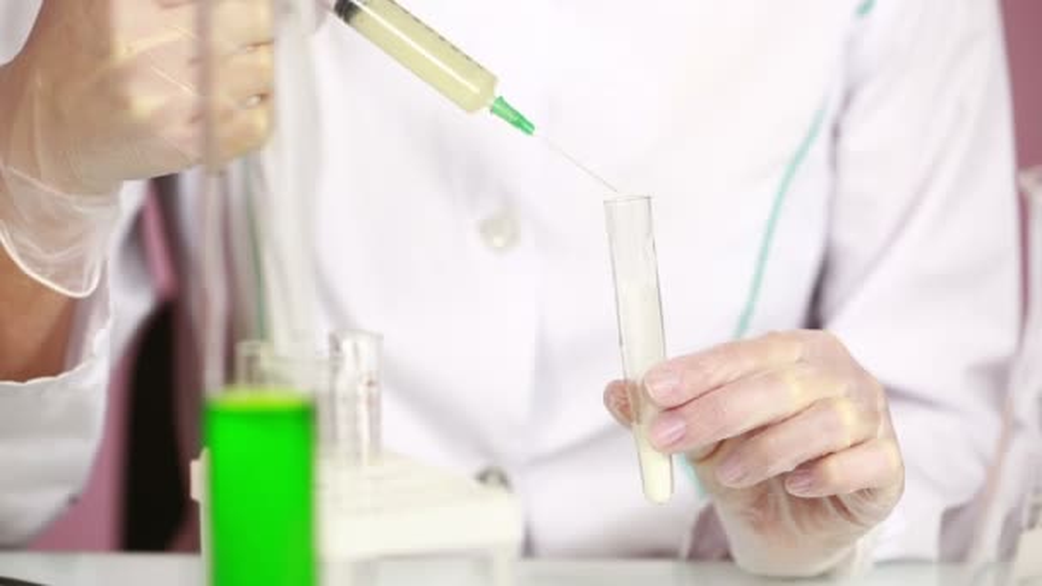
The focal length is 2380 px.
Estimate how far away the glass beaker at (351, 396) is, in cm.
71.9
